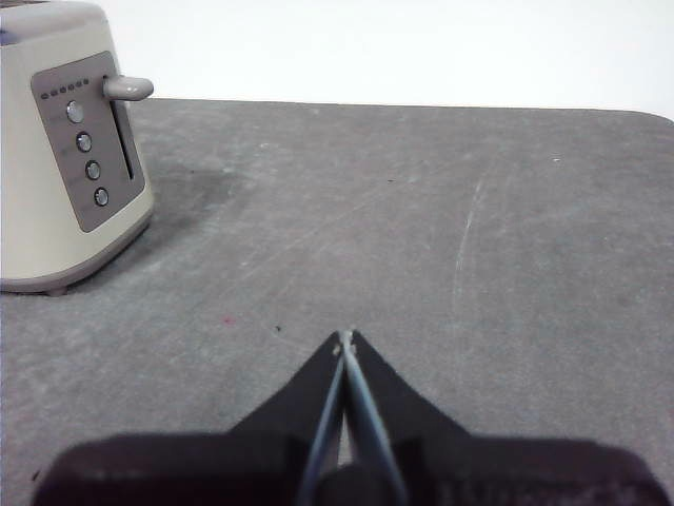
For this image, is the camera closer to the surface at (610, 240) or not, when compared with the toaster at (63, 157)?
No
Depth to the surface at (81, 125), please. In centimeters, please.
Around 32.4 cm
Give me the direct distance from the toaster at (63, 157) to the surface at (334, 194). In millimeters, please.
Around 247 mm
